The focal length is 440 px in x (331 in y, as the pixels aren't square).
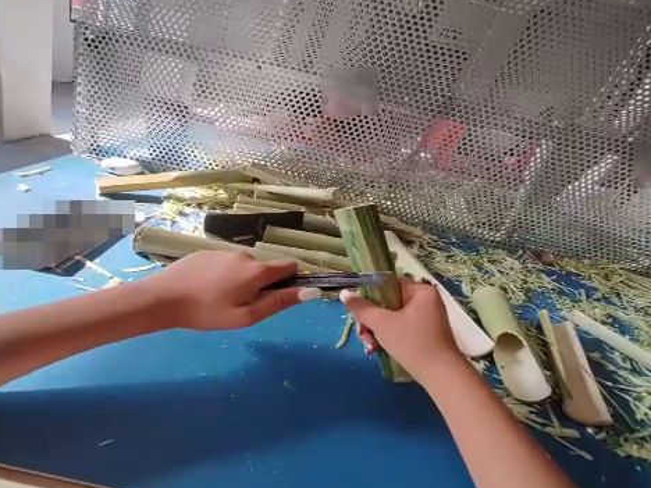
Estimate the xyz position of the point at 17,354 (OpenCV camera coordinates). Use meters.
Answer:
(-0.176, 0.083, 0.246)

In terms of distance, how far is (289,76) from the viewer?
145.8 centimetres

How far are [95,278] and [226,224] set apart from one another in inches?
7.35

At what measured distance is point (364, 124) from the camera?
1340mm

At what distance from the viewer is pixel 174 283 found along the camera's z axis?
295 mm

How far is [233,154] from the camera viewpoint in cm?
103.5

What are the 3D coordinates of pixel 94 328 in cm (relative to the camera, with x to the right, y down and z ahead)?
(-14.4, 6.9, 27.0)

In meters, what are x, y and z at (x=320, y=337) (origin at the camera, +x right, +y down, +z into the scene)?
(-0.007, 0.109, 0.402)

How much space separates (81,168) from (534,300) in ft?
2.327

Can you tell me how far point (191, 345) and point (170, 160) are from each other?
60.2 cm

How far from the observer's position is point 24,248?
42.1cm

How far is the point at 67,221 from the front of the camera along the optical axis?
449 millimetres

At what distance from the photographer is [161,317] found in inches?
11.35

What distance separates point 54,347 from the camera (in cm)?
25.7

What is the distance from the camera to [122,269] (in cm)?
42.6
